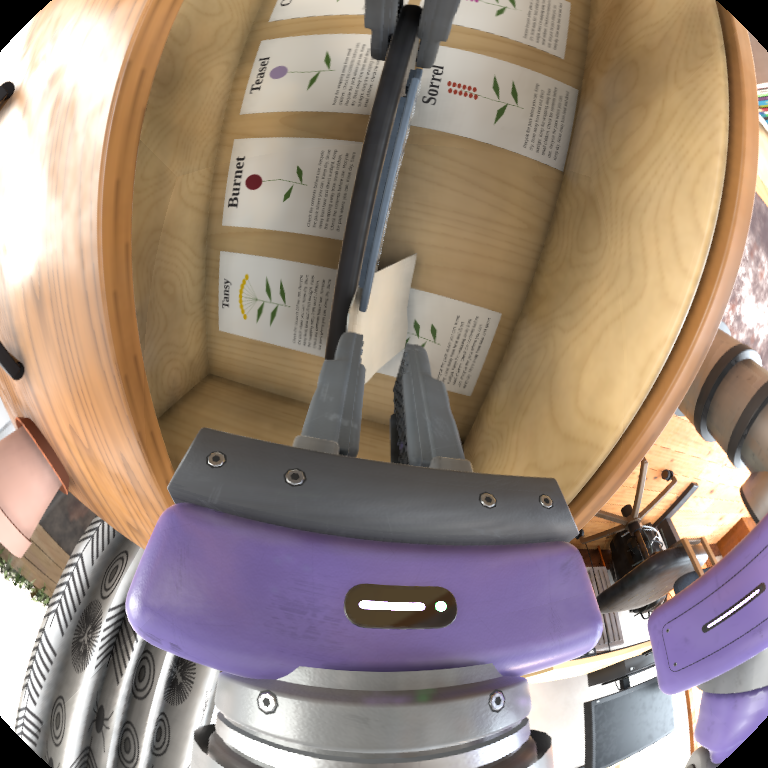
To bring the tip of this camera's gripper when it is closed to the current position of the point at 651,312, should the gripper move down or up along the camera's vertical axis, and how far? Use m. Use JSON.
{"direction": "up", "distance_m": 0.022}

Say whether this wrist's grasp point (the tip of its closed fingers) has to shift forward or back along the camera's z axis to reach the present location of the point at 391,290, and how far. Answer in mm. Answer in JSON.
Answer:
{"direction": "forward", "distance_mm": 85}

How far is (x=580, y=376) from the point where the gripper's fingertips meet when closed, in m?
0.119

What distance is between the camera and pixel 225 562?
4.0cm

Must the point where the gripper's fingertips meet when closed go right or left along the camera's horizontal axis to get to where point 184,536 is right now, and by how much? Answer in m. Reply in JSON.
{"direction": "left", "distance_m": 0.032}

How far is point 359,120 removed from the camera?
208mm

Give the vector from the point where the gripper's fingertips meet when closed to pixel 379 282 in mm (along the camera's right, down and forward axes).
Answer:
(-1, -62, 58)

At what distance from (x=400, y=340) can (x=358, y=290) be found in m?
0.122

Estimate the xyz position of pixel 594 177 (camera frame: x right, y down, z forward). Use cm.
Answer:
(15.5, -15.2, 15.1)

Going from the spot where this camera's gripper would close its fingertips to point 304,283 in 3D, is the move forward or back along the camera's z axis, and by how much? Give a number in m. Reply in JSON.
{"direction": "forward", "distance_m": 0.145}

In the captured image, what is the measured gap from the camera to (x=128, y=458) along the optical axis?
13.0 centimetres

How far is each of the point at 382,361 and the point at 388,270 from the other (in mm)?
92

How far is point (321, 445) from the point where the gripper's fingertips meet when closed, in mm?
80

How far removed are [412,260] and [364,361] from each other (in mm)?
100

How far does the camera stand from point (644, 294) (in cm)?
10.5

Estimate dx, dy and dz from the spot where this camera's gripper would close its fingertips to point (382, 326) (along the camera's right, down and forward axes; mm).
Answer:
(1, -37, 98)

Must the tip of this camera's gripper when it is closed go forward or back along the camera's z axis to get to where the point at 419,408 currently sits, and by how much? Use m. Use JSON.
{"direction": "back", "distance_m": 0.048}

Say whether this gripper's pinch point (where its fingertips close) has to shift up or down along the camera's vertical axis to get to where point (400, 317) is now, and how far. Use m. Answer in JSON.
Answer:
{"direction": "up", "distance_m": 0.052}

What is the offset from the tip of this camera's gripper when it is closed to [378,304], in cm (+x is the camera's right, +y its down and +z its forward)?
(-0.2, -4.9, 7.3)

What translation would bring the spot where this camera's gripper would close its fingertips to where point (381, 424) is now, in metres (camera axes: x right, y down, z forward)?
(-0.001, 0.060, 0.218)
